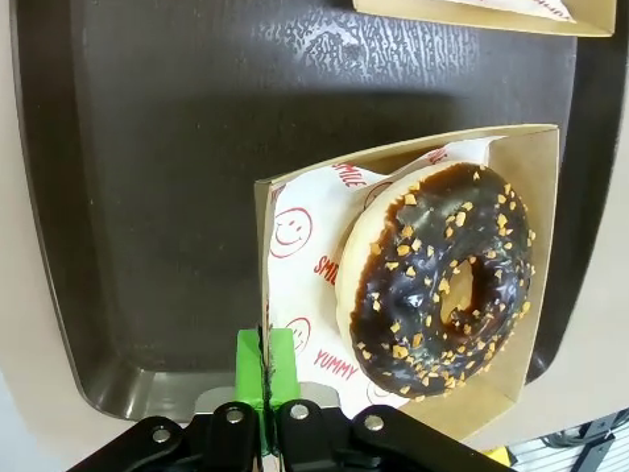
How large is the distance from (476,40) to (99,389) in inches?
10.75

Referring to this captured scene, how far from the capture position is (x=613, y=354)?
1.091ft

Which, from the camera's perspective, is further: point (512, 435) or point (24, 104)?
point (512, 435)

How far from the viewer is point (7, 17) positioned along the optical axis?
17.1 cm

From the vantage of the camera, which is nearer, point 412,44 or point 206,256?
point 412,44

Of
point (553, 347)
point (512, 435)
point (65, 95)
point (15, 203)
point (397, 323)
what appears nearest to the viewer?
point (397, 323)

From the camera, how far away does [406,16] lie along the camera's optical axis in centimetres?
16.6

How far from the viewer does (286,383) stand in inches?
4.60

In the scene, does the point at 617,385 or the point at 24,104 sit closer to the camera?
the point at 24,104

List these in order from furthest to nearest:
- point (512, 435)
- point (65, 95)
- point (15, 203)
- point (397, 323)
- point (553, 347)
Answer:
point (512, 435)
point (553, 347)
point (15, 203)
point (65, 95)
point (397, 323)

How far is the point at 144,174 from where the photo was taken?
0.212 m

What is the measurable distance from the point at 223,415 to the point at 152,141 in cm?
14.5

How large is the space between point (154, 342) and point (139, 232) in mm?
69

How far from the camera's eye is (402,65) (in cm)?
20.7

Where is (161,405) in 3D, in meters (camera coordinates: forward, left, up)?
(0.257, 0.087, -0.100)

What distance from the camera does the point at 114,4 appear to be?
0.177 meters

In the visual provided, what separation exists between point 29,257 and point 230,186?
0.118 m

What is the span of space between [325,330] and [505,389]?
118 mm

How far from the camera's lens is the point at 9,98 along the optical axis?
0.187m

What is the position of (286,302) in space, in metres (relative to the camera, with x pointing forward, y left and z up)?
(0.161, 0.009, -0.023)

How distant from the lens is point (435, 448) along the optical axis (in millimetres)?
90

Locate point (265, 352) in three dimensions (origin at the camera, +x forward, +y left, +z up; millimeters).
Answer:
(128, 13, -32)

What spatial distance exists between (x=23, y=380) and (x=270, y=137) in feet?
0.732
